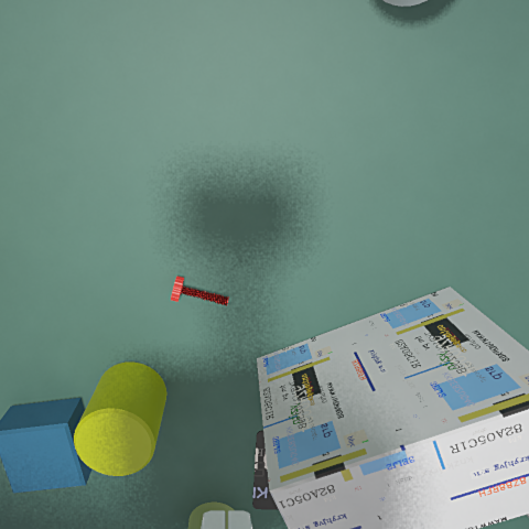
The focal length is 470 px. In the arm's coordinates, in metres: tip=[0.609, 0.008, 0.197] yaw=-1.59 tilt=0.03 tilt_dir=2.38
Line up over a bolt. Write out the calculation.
Bolt: at (195, 293)
Spot straight below the gripper: (229, 301)
Error right in the image ≈ -0.017 m
Error up in the image ≈ 0.007 m
Image right, in the arm's axes = (cos(yaw), sin(yaw)) = (cos(-1.59), sin(-1.59)) = (-0.019, -1.000)
Image up, in the arm's axes = (-sin(yaw), cos(yaw)) = (1.000, -0.019)
Move = error right × image right + error up × image up = -0.017 × (-0.019, -1.000) + 0.007 × (1.000, -0.019) = (0.007, 0.017) m
New position = tip + move = (0.609, 0.008) + (0.007, 0.017) = (0.616, 0.025) m
Length of the move = √(0.007² + 0.017²) = 0.018 m
Already lined up (within 0.02 m)? 0.018 < 0.02, so yes
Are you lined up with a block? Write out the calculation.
Block: at (41, 445)
Spot straight below the gripper: (229, 301)
Error right in the image ≈ -0.094 m
Error up in the image ≈ -0.068 m
Image right, in the arm's axes = (cos(yaw), sin(yaw)) = (cos(-1.59), sin(-1.59)) = (-0.019, -1.000)
Image up, in the arm's axes = (-sin(yaw), cos(yaw)) = (1.000, -0.019)
Move = error right × image right + error up × image up = -0.094 × (-0.019, -1.000) + (-0.068) × (1.000, -0.019) = (-0.066, 0.095) m
New position = tip + move = (0.609, 0.008) + (-0.066, 0.095) = (0.543, 0.103) m
Length of the move = √((-0.066)² + 0.095²) = 0.116 m
Lined up (within 0.02 m)? 0.116 ≥ 0.02, so no
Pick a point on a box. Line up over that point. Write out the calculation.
Box: at (419, 424)
Spot straight below the gripper: (229, 301)
Error right in the image ≈ 0.064 m
Error up in the image ≈ -0.011 m
Image right, in the arm's axes = (cos(yaw), sin(yaw)) = (cos(-1.59), sin(-1.59)) = (-0.019, -1.000)
Image up, in the arm's axes = (-sin(yaw), cos(yaw)) = (1.000, -0.019)
Move = error right × image right + error up × image up = 0.064 × (-0.019, -1.000) + (-0.011) × (1.000, -0.019) = (-0.012, -0.064) m
New position = tip + move = (0.609, 0.008) + (-0.012, -0.064) = (0.597, -0.056) m
Length of the move = √((-0.012)² + (-0.064)²) = 0.065 m
Already lined up (within 0.02 m)? 0.065 ≥ 0.02, so no
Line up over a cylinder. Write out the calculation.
Cylinder: at (121, 420)
Spot straight below the gripper: (229, 301)
Error right in the image ≈ -0.047 m
Error up in the image ≈ -0.039 m
Image right, in the arm's axes = (cos(yaw), sin(yaw)) = (cos(-1.59), sin(-1.59)) = (-0.019, -1.000)
Image up, in the arm's axes = (-sin(yaw), cos(yaw)) = (1.000, -0.019)
Move = error right × image right + error up × image up = -0.047 × (-0.019, -1.000) + (-0.039) × (1.000, -0.019) = (-0.038, 0.048) m
New position = tip + move = (0.609, 0.008) + (-0.038, 0.048) = (0.571, 0.056) m
Length of the move = √((-0.038)² + 0.048²) = 0.061 m
Already lined up (within 0.02 m)? 0.061 ≥ 0.02, so no
